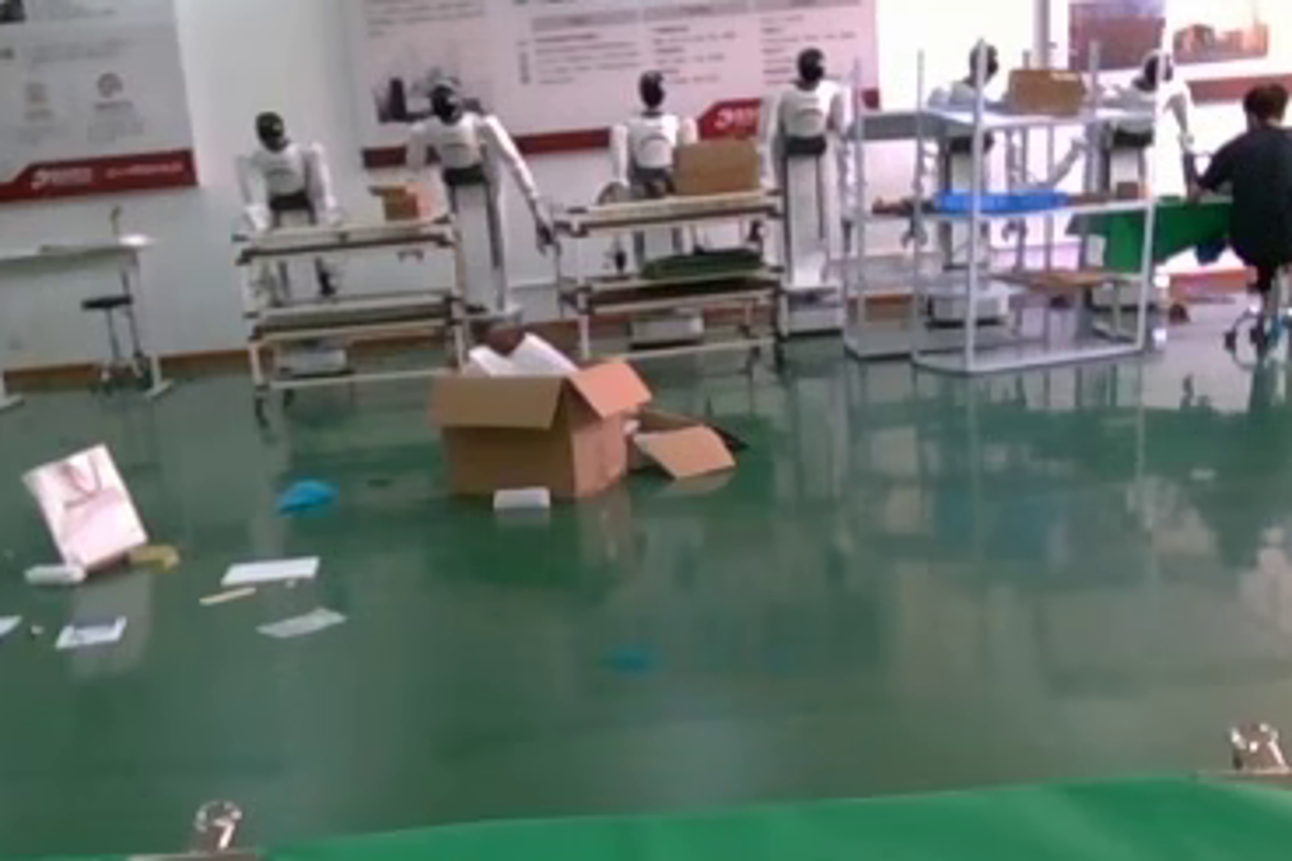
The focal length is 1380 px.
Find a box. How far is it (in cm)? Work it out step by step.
Location: (516, 432)
Edges: (444, 442), (626, 426)
Span in the image = sqrt((626 - 444)^2 + (442 - 426)^2) = 183 px
Real span: about 60.1 cm
Distance = focal length * real span / span in the image = 1380 * 60.1 / 183 = 453.2 cm
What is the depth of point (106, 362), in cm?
669.5
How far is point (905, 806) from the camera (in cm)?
75.8
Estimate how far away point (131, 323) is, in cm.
663.1
